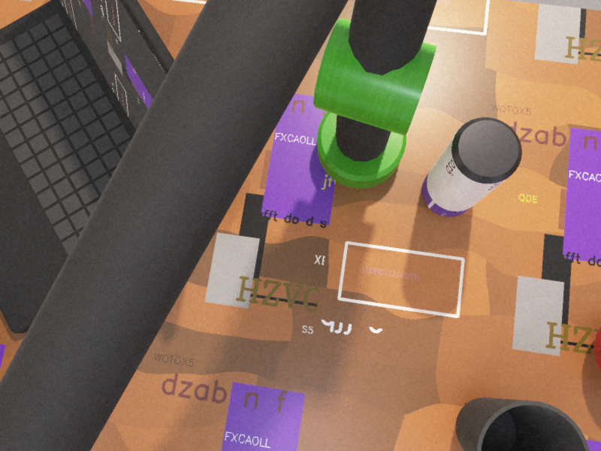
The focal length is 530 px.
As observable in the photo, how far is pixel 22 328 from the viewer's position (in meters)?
0.513

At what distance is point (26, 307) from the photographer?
1.694 feet

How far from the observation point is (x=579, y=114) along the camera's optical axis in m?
0.540

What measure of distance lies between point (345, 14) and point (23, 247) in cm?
41.4

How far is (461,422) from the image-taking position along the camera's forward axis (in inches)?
18.19

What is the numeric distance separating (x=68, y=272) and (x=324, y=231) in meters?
0.333

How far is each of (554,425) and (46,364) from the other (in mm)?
370

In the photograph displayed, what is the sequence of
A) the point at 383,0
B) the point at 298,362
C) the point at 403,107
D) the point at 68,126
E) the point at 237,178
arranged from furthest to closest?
the point at 68,126 > the point at 298,362 > the point at 403,107 > the point at 383,0 > the point at 237,178

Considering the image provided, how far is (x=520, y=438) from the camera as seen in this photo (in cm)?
47.2

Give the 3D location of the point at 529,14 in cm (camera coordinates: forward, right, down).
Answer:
(56.3, 24.4, -22.5)

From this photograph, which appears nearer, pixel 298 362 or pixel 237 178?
pixel 237 178

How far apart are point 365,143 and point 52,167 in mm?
322

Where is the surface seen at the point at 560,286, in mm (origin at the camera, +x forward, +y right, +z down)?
(509, 251, 59)

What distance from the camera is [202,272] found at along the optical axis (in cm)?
52.7

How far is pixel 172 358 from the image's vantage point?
0.513 m

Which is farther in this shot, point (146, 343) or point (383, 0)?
point (383, 0)

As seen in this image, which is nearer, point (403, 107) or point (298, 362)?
point (403, 107)

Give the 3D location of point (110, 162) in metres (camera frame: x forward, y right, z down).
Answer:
(0.539, -0.195, -0.064)

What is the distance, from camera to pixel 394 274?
518 mm

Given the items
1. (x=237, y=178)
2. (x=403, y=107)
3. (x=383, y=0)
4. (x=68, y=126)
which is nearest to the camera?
(x=237, y=178)

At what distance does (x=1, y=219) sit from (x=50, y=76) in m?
0.159

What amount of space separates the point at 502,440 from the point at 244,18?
1.457 ft

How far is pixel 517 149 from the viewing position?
0.399 metres
